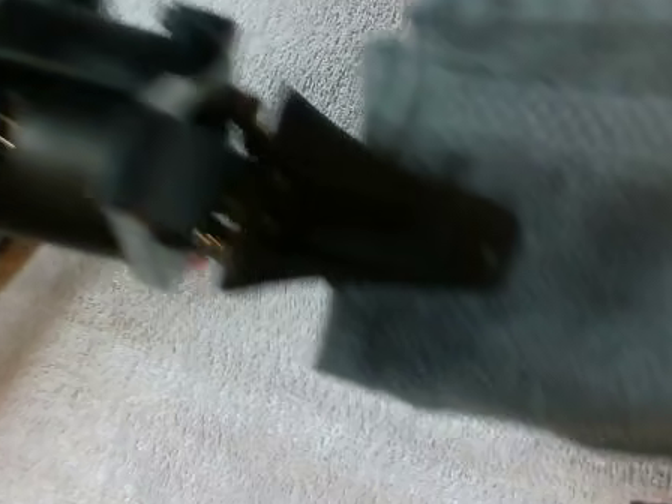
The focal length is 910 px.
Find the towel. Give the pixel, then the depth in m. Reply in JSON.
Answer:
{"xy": [611, 255], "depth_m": 0.311}

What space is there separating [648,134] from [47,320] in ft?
1.05

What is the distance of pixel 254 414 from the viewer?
39.5 cm

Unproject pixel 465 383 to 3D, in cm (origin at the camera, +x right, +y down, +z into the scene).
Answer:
(4.8, 4.9, 33.8)

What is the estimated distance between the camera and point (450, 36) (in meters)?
0.37

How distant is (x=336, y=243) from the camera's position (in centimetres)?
23.9

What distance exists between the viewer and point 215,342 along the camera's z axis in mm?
416

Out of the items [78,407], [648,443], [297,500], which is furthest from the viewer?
[78,407]

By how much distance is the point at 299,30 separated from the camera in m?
0.42

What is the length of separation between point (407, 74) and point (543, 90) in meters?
0.06

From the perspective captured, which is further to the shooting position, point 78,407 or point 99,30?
point 78,407

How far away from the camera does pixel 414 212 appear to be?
0.24 meters

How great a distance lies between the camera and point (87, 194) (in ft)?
0.72

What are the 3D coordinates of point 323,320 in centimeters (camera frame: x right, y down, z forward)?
(-0.5, 2.9, 38.4)

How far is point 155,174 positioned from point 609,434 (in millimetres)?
183

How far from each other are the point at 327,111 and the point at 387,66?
0.04 metres

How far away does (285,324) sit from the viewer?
0.40 m

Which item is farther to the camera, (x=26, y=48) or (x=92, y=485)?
(x=92, y=485)
